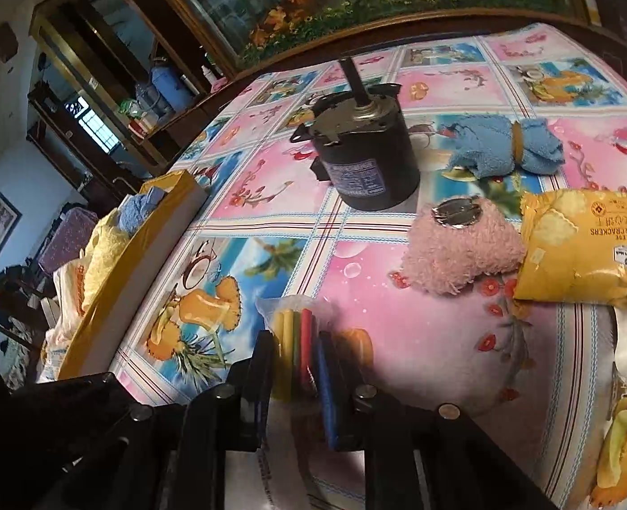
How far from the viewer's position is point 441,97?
0.222m

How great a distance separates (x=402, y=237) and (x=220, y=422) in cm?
12.6

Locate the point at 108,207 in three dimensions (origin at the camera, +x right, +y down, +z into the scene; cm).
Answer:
(-302.3, -75.3, 325.4)

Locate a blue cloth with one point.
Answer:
[141,205]

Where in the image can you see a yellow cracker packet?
[584,250]

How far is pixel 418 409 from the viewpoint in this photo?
0.238 feet

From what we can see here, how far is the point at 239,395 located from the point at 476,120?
18.7 centimetres

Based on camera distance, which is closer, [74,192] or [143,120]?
[143,120]

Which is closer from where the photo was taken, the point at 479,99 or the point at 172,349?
the point at 172,349

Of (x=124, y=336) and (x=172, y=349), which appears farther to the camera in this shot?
(x=124, y=336)

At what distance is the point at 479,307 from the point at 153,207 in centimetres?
27.2

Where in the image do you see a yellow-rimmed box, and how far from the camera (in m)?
(154, 250), 0.238 m

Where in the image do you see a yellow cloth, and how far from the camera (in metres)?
[104,250], 0.224 metres

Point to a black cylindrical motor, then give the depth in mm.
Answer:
[365, 160], 138 mm

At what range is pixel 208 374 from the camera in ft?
0.478

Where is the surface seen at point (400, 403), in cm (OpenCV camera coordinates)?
(2.7, 4.4, 7.1)

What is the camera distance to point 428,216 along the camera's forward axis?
0.119 metres

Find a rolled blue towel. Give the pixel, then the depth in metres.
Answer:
[503,144], 0.123 metres

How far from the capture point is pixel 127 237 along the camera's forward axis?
26.3 centimetres

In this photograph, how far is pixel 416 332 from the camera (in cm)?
11.4

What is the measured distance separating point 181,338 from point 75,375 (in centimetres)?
12.5

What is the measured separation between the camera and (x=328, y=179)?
19.1cm

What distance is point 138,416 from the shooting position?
0.057m
